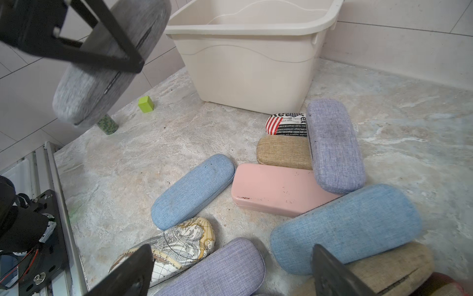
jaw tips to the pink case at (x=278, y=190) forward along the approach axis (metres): 0.147
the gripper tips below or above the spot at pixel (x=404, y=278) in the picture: above
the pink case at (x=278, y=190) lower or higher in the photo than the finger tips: higher
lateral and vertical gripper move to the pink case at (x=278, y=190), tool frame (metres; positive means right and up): 0.075, -0.070
